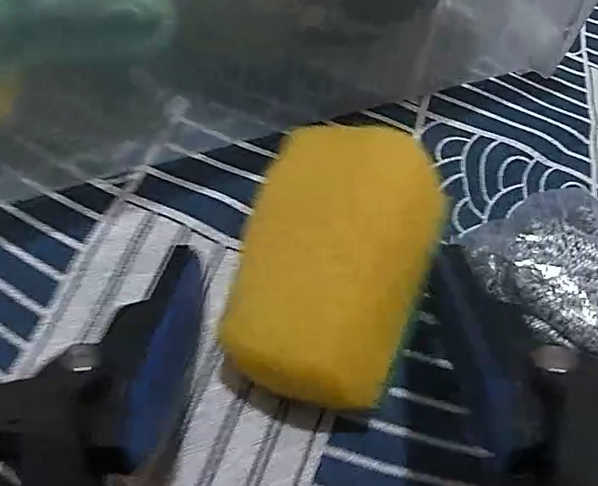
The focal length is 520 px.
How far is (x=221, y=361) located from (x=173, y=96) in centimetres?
6.7

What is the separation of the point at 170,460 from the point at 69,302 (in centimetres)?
4.7

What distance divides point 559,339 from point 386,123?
91 millimetres

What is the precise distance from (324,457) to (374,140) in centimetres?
7.7

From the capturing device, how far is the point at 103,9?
0.09 m

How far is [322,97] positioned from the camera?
0.15 meters

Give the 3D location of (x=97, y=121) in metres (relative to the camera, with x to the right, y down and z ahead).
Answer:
(-0.050, -0.028, 0.120)

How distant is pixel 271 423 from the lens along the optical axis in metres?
0.12

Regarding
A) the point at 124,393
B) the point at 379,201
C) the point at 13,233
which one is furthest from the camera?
the point at 13,233

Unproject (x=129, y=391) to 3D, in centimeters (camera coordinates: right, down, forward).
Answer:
(-2.7, 2.5, 8.0)

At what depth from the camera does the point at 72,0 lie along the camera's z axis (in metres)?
0.08

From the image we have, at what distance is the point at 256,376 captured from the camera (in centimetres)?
10.8

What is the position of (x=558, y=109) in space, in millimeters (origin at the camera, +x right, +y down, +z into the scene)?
(105, -50, 187)

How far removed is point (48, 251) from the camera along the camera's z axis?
0.426ft

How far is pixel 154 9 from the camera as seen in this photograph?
9.5 cm

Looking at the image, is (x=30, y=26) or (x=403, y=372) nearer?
(x=30, y=26)

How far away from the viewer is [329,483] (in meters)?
0.12

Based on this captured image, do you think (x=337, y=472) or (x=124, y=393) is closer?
(x=124, y=393)

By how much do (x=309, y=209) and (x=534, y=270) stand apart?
0.183 feet

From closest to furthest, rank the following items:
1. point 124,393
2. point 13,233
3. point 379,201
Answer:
1. point 124,393
2. point 379,201
3. point 13,233

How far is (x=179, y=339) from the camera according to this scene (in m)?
0.10

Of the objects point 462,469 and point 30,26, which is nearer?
point 30,26

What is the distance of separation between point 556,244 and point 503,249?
0.044 ft
